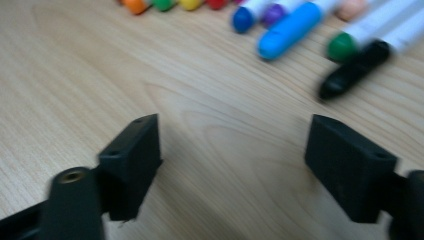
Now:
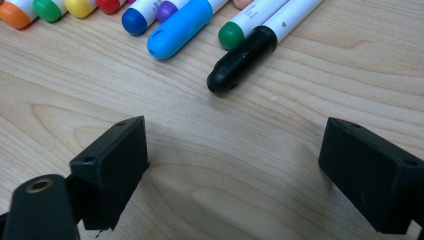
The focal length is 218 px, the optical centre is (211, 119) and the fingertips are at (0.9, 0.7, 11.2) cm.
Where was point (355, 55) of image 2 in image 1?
out of view
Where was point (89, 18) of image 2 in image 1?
[195, 11]
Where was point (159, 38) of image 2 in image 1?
[269, 39]
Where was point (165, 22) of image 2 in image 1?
[274, 24]
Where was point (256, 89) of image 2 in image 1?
[361, 103]
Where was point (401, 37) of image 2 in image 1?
out of view
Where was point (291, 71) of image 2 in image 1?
[401, 91]
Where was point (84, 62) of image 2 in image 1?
[191, 51]
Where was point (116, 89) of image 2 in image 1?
[221, 81]
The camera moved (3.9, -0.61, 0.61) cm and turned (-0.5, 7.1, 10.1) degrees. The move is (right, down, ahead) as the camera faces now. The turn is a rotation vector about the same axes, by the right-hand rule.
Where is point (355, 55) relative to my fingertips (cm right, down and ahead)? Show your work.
Same point in image 1: out of view, so can't triangulate
Depth by eye ≈ 13.1 cm
Right of the camera = (x − centre x) × depth / focal length = (355 − 211) × 13.1 / 218 = 8.7 cm
Down from the camera = (y − centre y) × depth / focal length = (55 − 119) × 13.1 / 218 = -3.8 cm
Offset = (right, down, depth) − fingertips = (8.7, -3.8, 13.1) − (0.9, 0.7, 11.2) = (7.8, -4.5, 1.9) cm
Is that point where the fingertips would close? no
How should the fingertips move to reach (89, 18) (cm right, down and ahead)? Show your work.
Same point in image 1: (195, 11)
Lens distortion: small
Without the rotation = (195, 11) rotated by (0.5, -7.1, -10.1) degrees = (148, 13)
Disparity in x = 148 − 89 = 59 px
Pixels from centre = 148 − 211 = -63 px
Depth = (focal length × move right − pixels from centre × move ahead) / disparity = (218 × 3.9 − (-63) × 0.61) / 59 = (850.2 − (-38.43)) / 59 = 888.63 / 59 = 15.1 cm
Right of the camera = (x − centre x) × depth / focal length = (89 − 211) × 15.1 / 218 = -8.5 cm
Down from the camera = (y − centre y) × depth / focal length = (18 − 119) × 15.1 / 218 = -7.0 cm
Offset = (right, down, depth) − fingertips = (-8.5, -7.0, 15.1) − (0.9, 0.7, 11.2) = (-9.4, -7.7, 3.9) cm
Is that point where the fingertips would close? no
